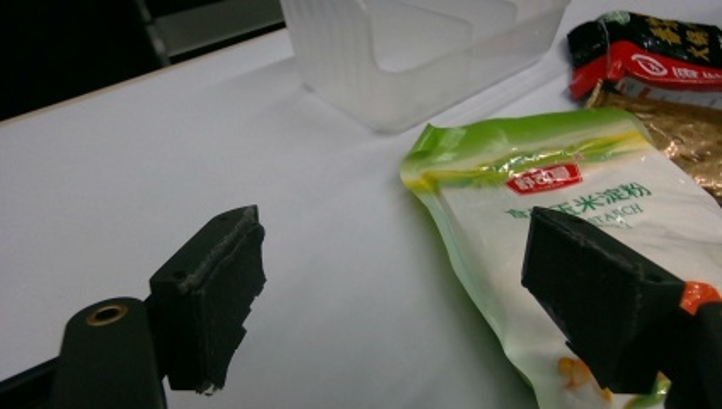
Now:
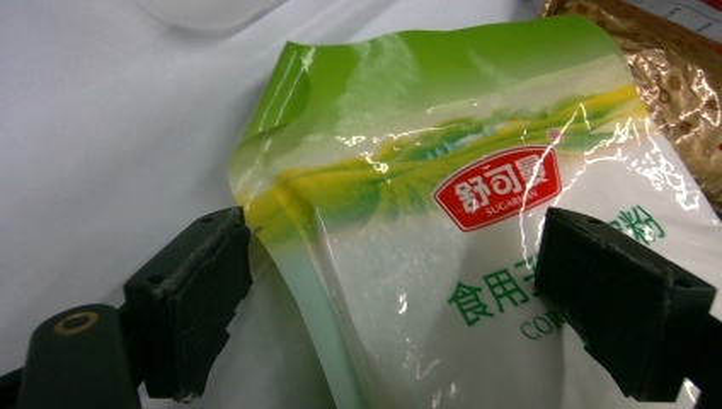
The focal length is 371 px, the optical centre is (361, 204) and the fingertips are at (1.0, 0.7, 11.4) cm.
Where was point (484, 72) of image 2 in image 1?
[538, 132]
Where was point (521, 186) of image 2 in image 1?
[553, 180]
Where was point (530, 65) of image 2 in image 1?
[565, 126]
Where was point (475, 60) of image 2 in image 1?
[534, 128]
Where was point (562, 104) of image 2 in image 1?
[584, 142]
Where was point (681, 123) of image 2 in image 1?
[697, 154]
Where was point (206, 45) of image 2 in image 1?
[391, 136]
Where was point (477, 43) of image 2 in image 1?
[536, 121]
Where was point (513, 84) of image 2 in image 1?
[555, 136]
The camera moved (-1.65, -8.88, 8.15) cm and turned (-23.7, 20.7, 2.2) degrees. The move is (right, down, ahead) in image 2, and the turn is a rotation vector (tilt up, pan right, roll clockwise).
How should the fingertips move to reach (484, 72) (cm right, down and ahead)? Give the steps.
Same point in image 1: (538, 132)
Lens distortion: small
Corrected for the turn = (538, 132) rotated by (23.7, -20.7, -2.2) degrees = (402, -40)
Disparity in y = -40 - 72 = -112 px
Pixels from centre = -40 - 204 = -244 px
Depth = (focal length * move down - pixels from centre * move ahead) / disparity = (371 * (-8.88) - (-244) * 8.15) / (-112) = (-3294.48 - (-1988.6)) / (-112) = -1305.88 / (-112) = 11.7 cm
Right of the camera = (x - centre x) * depth / focal length = (484 - 361) * 11.7 / 371 = 3.9 cm
Down from the camera = (y - centre y) * depth / focal length = (72 - 204) * 11.7 / 371 = -4.2 cm
Offset = (right, down, depth) - fingertips = (3.9, -4.2, 11.7) - (1.0, 0.7, 11.4) = (2.9, -4.9, 0.3) cm
Between the fingers? no
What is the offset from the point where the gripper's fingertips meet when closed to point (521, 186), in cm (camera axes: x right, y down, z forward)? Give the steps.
Same point in image 1: (553, 180)
Lens distortion: small
Corrected for the turn = (553, 180) rotated by (23.7, -20.7, -2.2) degrees = (411, 18)
Disparity in y = 18 - 186 = -168 px
Pixels from centre = 18 - 204 = -186 px
Depth = (focal length * move down - pixels from centre * move ahead) / disparity = (371 * (-8.88) - (-186) * 8.15) / (-168) = (-3294.48 - (-1515.9)) / (-168) = -1778.58 / (-168) = 10.6 cm
Right of the camera = (x - centre x) * depth / focal length = (521 - 361) * 10.6 / 371 = 4.6 cm
Down from the camera = (y - centre y) * depth / focal length = (186 - 204) * 10.6 / 371 = -0.5 cm
Offset = (right, down, depth) - fingertips = (4.6, -0.5, 10.6) - (1.0, 0.7, 11.4) = (3.6, -1.2, -0.8) cm
Between the fingers? maybe
